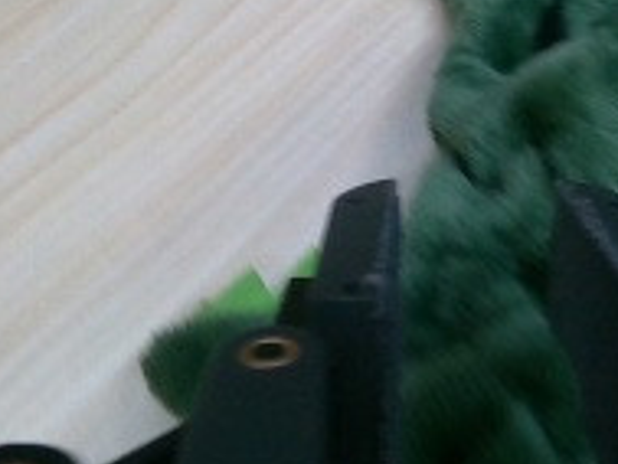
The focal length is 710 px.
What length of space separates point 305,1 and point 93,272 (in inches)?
4.40

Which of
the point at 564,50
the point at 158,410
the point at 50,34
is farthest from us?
the point at 50,34

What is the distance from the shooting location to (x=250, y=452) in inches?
2.32

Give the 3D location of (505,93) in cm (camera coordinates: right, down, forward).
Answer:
(4.6, -3.3, 16.2)

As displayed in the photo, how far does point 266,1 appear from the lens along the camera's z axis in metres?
0.24

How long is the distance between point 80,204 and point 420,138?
0.10 metres

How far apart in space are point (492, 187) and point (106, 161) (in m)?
0.12

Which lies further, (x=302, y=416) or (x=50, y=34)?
(x=50, y=34)

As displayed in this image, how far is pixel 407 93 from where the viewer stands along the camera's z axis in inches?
8.73

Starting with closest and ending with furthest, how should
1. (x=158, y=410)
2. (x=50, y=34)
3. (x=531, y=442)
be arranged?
1. (x=531, y=442)
2. (x=158, y=410)
3. (x=50, y=34)

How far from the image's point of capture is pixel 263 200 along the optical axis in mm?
210

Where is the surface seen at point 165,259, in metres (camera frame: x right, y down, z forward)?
(-0.039, 0.007, 0.205)

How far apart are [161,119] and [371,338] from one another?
0.17m

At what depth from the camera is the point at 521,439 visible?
0.10m

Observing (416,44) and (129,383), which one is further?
(416,44)

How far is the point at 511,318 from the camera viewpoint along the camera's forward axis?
4.66 inches

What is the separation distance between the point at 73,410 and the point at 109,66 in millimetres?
107

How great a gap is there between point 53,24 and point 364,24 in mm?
102

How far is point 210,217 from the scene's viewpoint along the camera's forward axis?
0.21 m

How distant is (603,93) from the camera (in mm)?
149

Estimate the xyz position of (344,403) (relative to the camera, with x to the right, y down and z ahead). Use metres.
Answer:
(0.004, 0.017, 0.073)

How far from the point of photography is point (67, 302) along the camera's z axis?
0.20 metres

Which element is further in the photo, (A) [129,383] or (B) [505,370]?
(A) [129,383]
